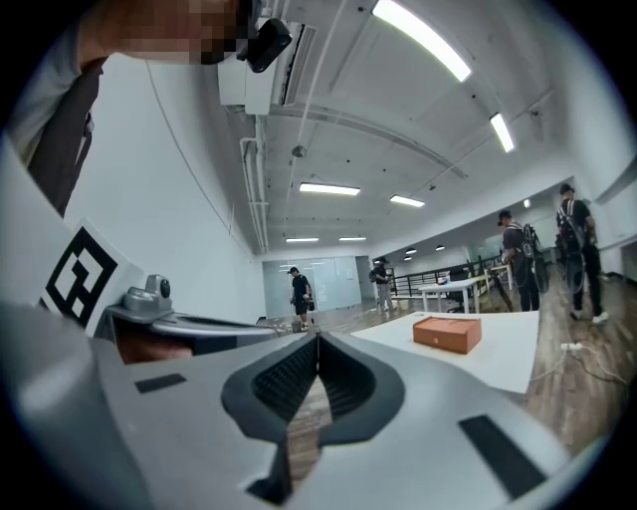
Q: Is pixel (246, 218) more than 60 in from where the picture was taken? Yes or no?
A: Yes
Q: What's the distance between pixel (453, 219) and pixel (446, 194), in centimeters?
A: 76.8 cm
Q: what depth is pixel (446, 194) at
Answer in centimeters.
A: 347.3 cm
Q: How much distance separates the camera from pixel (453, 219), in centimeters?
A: 346.2 cm
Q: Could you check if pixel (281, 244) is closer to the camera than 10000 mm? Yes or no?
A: Yes
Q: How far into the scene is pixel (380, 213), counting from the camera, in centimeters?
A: 527.7 cm
